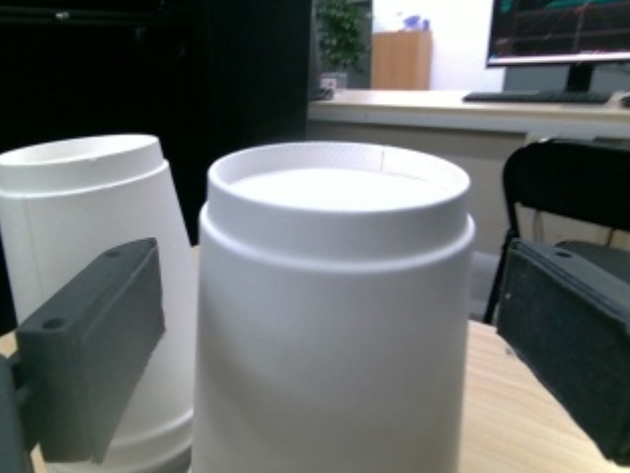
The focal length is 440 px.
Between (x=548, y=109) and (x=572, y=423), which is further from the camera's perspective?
(x=548, y=109)

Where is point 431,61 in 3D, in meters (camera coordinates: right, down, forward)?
(0.931, -1.404, 3.547)

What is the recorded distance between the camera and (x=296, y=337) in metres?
0.084

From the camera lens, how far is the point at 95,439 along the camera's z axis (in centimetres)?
6.9

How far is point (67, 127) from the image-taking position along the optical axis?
1226 mm

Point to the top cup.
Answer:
(333, 304)

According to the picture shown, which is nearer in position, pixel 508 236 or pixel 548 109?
pixel 508 236

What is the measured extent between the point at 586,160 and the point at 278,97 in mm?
786

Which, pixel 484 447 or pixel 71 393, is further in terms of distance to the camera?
pixel 484 447

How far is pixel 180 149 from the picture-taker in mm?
1525

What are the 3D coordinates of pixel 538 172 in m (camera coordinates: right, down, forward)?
(0.443, -0.128, 0.891)

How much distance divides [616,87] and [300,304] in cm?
197.0

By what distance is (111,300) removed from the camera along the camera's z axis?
75mm

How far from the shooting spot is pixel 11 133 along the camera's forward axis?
1.108m

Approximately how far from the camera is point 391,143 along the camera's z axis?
5.487 ft

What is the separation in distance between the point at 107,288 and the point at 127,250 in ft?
0.056

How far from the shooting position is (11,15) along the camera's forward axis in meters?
1.048
